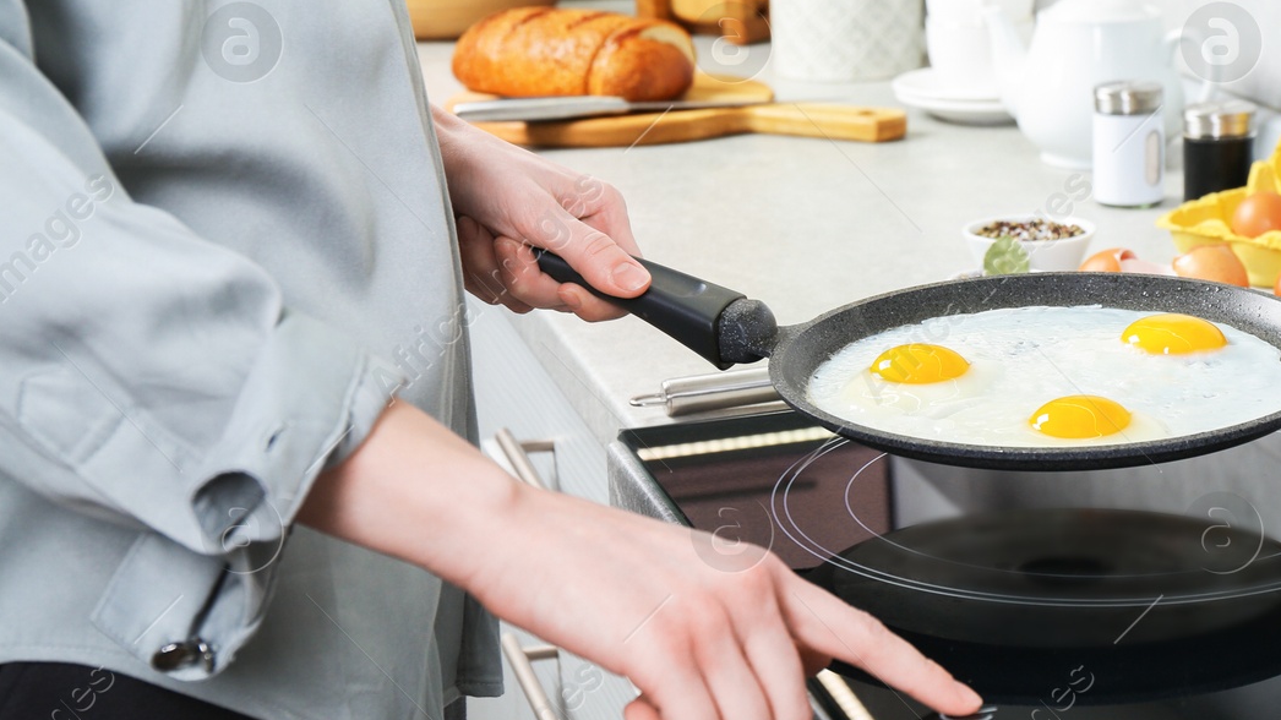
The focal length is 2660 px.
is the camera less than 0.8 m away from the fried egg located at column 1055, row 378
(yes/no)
no

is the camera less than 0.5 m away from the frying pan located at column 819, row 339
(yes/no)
no

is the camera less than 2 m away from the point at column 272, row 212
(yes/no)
yes

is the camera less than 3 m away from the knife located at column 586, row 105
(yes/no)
yes

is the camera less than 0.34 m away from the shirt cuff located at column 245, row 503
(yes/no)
no

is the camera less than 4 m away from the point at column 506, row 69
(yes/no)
yes

